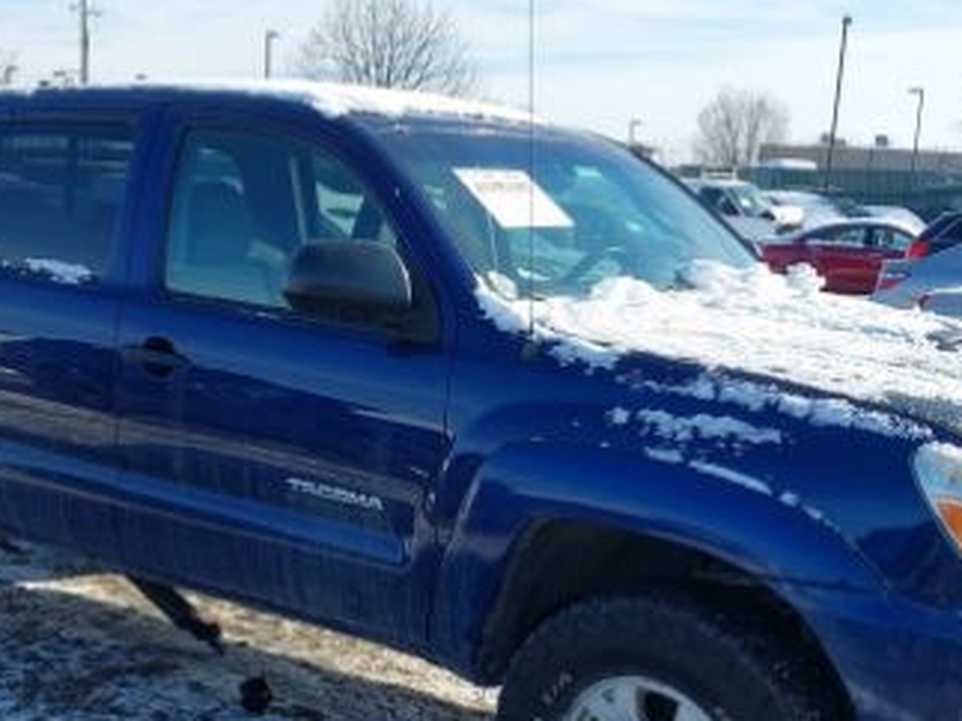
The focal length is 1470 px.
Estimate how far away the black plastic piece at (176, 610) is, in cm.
531.2
